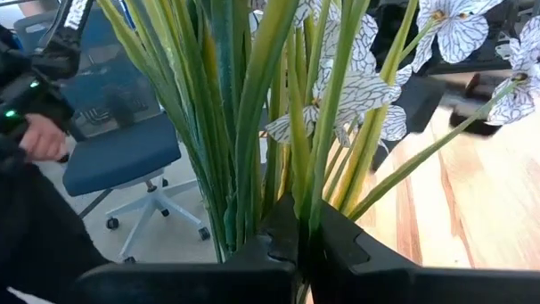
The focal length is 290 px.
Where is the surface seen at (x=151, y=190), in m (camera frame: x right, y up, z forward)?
(-0.659, -0.213, 1.616)

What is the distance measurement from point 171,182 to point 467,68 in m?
1.760

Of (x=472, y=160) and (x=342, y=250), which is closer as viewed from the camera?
(x=342, y=250)

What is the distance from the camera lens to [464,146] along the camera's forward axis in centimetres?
42.8

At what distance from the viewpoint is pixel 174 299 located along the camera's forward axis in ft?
0.119

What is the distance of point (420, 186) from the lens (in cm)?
38.2

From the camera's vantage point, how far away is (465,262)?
0.286 meters

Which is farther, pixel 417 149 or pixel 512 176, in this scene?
pixel 417 149

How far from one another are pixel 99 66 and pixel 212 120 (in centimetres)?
157.5

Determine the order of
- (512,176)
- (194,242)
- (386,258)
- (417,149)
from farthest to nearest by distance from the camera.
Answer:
(194,242)
(417,149)
(512,176)
(386,258)

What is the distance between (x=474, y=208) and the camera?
335mm

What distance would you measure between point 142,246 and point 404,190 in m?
1.441

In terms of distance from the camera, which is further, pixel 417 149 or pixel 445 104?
pixel 417 149

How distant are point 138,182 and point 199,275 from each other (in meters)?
1.450

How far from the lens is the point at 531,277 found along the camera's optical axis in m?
0.035

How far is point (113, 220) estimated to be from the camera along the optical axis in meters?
1.602

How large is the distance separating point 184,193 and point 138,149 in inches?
22.04

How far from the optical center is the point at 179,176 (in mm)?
1989

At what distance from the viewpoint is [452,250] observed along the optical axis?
0.983ft

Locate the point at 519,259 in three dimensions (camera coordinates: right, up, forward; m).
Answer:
(0.246, -0.106, 0.277)

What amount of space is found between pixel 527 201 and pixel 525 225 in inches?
1.52

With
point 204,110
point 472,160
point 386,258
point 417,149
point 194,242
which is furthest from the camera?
point 194,242

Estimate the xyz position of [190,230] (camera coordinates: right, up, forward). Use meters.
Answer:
(-0.412, -0.407, 1.506)
